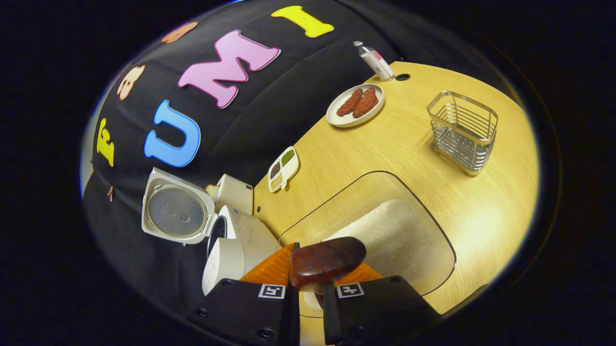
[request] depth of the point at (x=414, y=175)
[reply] about 21 cm
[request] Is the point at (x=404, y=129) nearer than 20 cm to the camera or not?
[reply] no
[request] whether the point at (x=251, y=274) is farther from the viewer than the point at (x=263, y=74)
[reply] no
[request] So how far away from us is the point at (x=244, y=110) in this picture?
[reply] about 52 cm
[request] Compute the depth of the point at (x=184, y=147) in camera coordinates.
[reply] about 51 cm
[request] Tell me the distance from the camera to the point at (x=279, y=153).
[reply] about 69 cm
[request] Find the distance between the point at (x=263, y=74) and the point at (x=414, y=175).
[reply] about 61 cm
